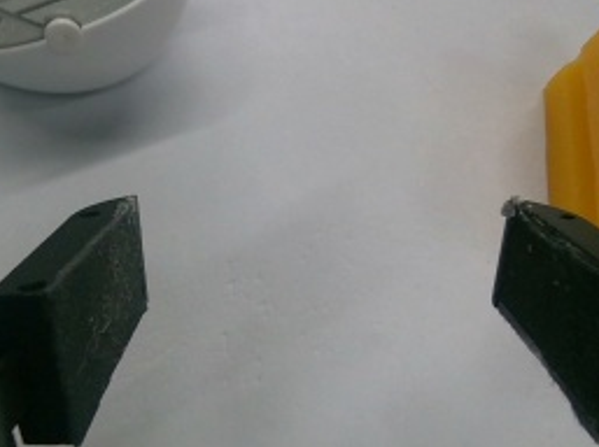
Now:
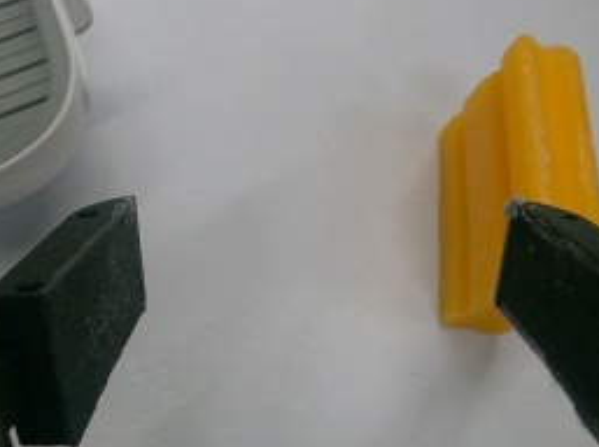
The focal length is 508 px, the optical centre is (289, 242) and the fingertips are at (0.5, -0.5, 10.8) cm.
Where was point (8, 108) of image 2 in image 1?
out of view
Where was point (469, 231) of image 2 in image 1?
[595, 176]
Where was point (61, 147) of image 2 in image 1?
[161, 26]
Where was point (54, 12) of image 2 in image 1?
out of view
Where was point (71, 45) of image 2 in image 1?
out of view
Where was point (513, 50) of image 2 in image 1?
out of view
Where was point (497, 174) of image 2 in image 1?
out of view
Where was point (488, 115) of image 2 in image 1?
out of view
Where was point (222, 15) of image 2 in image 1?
out of view
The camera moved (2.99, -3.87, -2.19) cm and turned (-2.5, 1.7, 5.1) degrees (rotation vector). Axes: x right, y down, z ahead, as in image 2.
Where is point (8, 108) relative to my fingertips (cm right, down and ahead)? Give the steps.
In image 1: out of view, so can't triangulate
Depth ≈ 17.7 cm
Right of the camera = (x − centre x) × depth ÷ focal length = (8 − 289) × 17.7 ÷ 508 = -9.8 cm
Down from the camera = (y − centre y) × depth ÷ focal length = (108 − 242) × 17.7 ÷ 508 = -4.7 cm
From the fingertips = (right, down, depth) − fingertips = (-9.8, -4.7, 17.7) − (0.5, -0.5, 10.8) = (-10.3, -4.2, 6.9) cm
If I closed now, would that point be between the fingertips? no
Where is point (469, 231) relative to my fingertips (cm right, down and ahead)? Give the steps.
In image 1: (595, 176)
Lens distortion: small
Without the rotation = (595, 176) rotated by (2.5, -1.7, -5.1) degrees = (569, 129)
Disparity in y = 129 − 231 = -102 px
Pixels from centre = 129 − 242 = -113 px
Depth = (focal length × move down − pixels from centre × move ahead) ÷ disparity = (508 × (-3.87) − (-113) × (-2.19)) ÷ (-102) = (-1965.96 − 247.47) ÷ (-102) = -2213.43 ÷ (-102) = 21.7 cm
Right of the camera = (x − centre x) × depth ÷ focal length = (469 − 289) × 21.7 ÷ 508 = 7.7 cm
Down from the camera = (y − centre y) × depth ÷ focal length = (231 − 242) × 21.7 ÷ 508 = -0.5 cm
From the fingertips = (right, down, depth) − fingertips = (7.7, -0.5, 21.7) − (0.5, -0.5, 10.8) = (7.2, 0.0, 10.9) cm
If I closed now, would that point be between the fingertips? no
